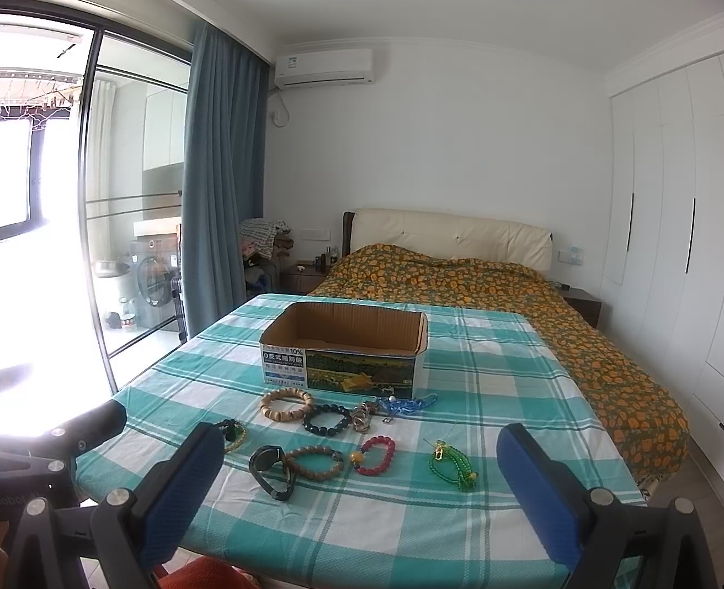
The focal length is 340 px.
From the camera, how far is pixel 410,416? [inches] Its depth is about 20 inches.
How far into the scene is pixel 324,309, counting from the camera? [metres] It's about 0.74 metres away.
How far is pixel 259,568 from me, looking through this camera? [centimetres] Its depth is about 25 centimetres.
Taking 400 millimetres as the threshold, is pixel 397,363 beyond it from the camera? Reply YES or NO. YES
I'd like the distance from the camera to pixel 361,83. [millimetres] The depth is 2459 millimetres.
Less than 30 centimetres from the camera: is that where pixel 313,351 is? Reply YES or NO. NO
